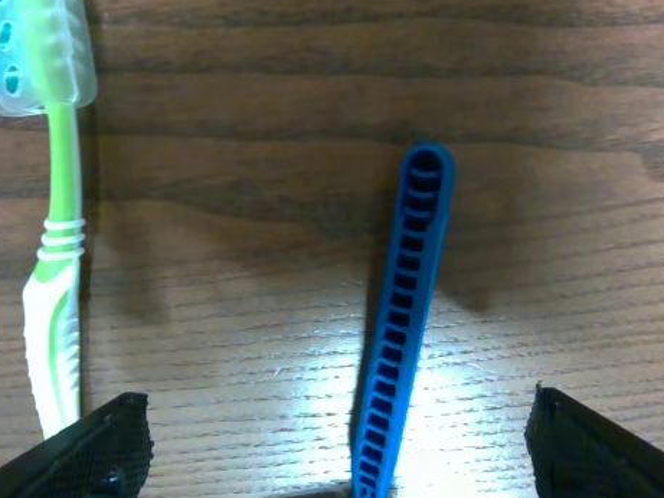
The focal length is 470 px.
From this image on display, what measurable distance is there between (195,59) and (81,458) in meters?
0.081

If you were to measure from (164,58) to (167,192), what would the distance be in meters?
0.030

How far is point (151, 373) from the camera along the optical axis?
11.9cm

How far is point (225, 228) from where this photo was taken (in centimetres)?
11.1

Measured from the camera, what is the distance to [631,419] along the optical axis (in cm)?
12.3

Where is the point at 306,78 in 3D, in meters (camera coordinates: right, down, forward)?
(-0.006, -0.038, 0.104)

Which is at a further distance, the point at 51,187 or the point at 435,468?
the point at 435,468

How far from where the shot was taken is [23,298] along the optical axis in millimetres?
114

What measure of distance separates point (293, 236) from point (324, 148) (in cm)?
2.2

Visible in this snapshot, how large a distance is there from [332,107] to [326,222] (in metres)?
0.026

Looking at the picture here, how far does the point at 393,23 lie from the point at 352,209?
4.2cm

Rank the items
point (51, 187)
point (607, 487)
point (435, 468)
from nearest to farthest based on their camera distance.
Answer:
point (607, 487)
point (51, 187)
point (435, 468)

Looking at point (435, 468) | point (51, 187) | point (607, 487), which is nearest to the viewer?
point (607, 487)

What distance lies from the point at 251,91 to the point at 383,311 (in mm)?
58

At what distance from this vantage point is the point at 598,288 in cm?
11.5

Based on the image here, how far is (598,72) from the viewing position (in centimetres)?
10.4

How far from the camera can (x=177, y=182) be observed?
4.28 inches

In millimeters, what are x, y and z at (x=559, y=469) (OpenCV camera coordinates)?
(35, 34, 71)

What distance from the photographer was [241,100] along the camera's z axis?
0.105 metres

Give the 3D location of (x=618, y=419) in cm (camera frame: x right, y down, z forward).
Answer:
(7.6, 4.5, 12.3)

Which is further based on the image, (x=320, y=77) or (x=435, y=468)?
(x=435, y=468)

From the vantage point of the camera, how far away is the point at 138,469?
9.2 centimetres

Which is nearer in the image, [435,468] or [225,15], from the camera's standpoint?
[225,15]
